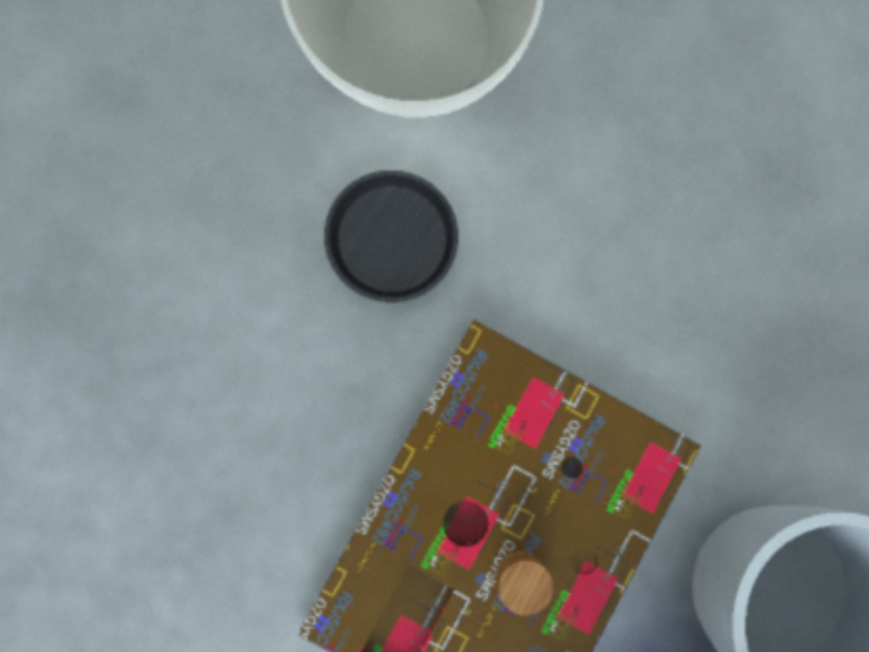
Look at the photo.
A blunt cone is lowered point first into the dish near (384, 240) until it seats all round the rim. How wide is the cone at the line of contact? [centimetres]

5.3 cm.

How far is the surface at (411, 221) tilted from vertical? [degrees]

90°.

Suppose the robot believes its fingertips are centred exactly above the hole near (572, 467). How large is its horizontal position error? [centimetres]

3.6 cm.

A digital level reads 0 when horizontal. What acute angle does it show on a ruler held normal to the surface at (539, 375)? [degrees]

90°.

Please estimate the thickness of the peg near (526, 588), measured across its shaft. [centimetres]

2.1 cm.

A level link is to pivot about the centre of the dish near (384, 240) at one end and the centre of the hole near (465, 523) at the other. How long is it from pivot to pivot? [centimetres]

12.5 cm.

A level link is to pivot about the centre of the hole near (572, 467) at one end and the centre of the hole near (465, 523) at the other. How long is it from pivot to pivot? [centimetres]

5.0 cm.

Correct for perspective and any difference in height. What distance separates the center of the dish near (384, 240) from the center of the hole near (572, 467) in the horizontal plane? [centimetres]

12.4 cm.

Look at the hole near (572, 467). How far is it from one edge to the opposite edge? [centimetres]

1.0 cm.

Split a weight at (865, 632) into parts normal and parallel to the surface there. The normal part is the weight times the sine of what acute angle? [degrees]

4°.

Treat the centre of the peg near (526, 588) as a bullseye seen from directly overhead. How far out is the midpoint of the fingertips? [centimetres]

4.0 cm.

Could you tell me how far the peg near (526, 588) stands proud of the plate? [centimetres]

3.0 cm.

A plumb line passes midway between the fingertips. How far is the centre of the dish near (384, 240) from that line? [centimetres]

11.3 cm.

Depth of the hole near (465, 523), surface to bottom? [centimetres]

1.6 cm.

